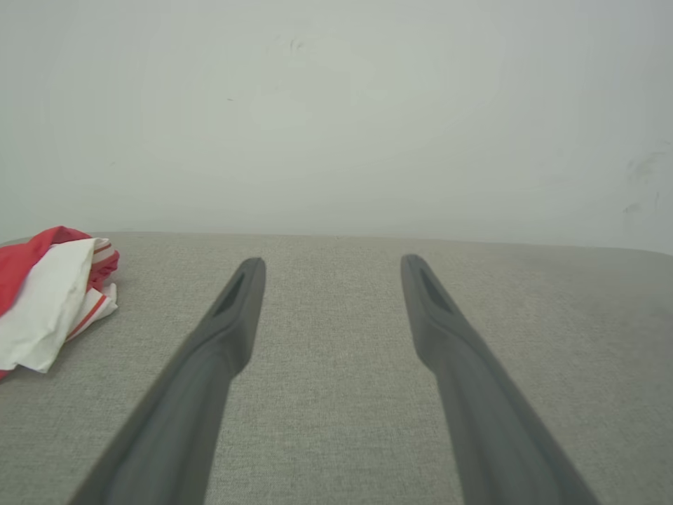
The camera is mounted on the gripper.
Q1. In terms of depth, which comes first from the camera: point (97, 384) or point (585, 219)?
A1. point (97, 384)

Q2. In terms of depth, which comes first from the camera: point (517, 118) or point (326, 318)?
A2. point (326, 318)

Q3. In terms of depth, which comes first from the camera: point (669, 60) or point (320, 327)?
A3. point (320, 327)

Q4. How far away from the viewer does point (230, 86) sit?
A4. approx. 0.556 meters

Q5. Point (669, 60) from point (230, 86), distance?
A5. approx. 0.801 meters

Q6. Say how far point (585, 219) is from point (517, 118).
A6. approx. 0.300 meters

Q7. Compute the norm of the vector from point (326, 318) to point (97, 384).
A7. approx. 0.181 meters

